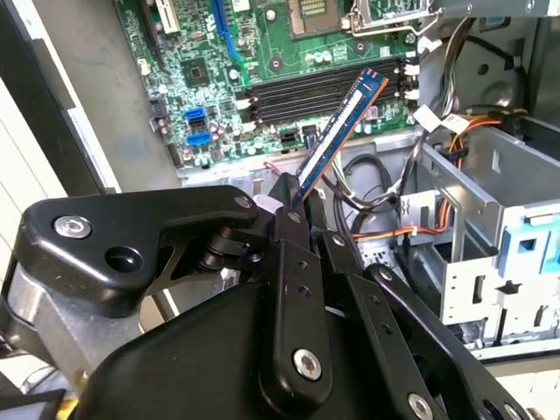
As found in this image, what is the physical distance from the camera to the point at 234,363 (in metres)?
0.064

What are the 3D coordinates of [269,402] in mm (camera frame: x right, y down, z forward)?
(-2, 34, 60)

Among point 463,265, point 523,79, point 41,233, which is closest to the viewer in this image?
point 41,233

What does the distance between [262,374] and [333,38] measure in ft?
0.976

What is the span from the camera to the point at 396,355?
7.5cm

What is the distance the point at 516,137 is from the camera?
27.6cm

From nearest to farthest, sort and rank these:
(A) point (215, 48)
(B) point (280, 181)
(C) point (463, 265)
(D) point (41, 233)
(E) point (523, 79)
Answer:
(D) point (41, 233), (B) point (280, 181), (C) point (463, 265), (A) point (215, 48), (E) point (523, 79)

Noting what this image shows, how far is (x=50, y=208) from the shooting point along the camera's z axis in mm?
69

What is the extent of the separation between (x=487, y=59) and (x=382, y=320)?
0.330 metres

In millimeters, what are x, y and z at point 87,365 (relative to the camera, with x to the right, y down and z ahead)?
(-34, 28, 61)

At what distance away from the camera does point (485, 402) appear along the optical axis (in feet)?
0.255

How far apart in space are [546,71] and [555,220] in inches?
6.72

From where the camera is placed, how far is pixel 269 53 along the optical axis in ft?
0.987

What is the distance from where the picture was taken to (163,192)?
93 millimetres

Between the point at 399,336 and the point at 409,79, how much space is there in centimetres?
27.6

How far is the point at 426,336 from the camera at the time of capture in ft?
0.310

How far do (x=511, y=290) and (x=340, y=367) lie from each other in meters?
0.234

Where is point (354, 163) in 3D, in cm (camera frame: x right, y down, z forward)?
(7.8, -4.8, 35.8)

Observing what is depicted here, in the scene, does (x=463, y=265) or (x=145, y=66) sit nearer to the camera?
(x=463, y=265)

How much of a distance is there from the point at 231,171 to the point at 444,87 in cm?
22.0

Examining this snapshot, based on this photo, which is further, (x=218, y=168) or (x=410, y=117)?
(x=218, y=168)

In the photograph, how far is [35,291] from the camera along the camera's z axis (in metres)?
0.066

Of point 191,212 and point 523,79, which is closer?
point 191,212
